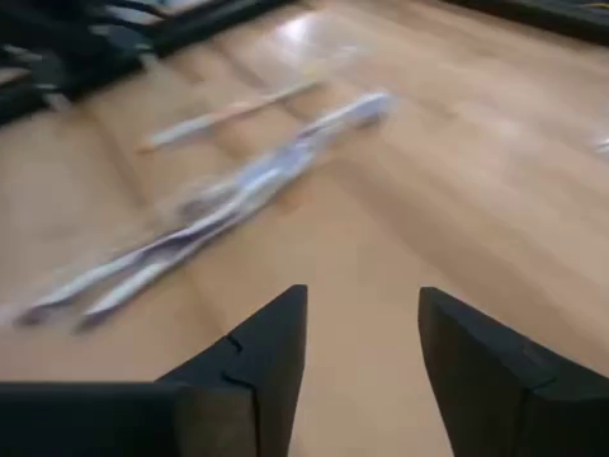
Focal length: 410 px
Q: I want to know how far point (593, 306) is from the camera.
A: 0.194 m
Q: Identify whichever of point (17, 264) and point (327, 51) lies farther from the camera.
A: point (327, 51)
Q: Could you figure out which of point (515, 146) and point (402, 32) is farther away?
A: point (402, 32)
